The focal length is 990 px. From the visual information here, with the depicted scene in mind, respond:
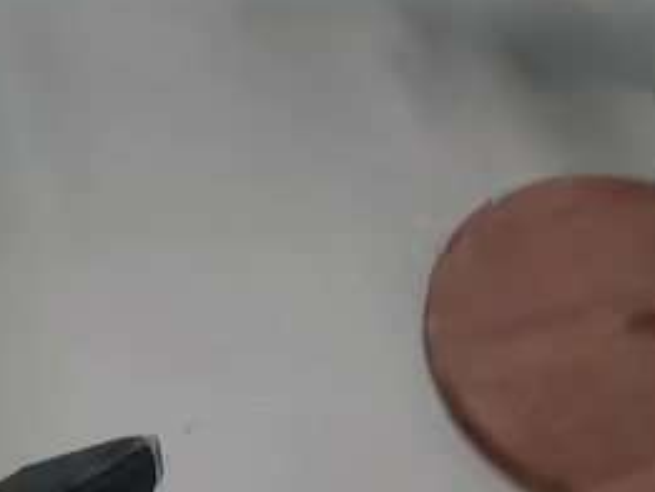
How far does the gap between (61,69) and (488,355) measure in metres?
0.203

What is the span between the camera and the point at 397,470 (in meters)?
0.285

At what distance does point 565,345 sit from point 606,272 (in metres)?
0.036

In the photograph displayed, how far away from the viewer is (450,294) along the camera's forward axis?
31.8cm

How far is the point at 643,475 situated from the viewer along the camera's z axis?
277 millimetres

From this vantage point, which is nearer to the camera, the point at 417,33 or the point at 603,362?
the point at 603,362

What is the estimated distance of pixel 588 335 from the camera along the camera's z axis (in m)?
0.310

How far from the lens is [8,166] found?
35.9cm

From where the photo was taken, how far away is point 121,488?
0.089m

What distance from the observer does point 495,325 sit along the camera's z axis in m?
0.310

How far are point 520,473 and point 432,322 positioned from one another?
0.056m

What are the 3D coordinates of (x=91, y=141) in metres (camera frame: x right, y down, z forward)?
(-0.084, -0.036, 0.369)

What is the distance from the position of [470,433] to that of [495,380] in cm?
1.8

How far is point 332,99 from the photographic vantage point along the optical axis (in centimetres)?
39.0

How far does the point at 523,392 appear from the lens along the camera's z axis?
0.963ft

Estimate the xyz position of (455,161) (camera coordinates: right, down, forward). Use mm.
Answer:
(48, -31, 373)

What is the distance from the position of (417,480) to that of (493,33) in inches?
8.51

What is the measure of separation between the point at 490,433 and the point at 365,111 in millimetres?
151

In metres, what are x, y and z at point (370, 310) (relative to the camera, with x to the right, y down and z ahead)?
(0.014, 0.021, 0.324)
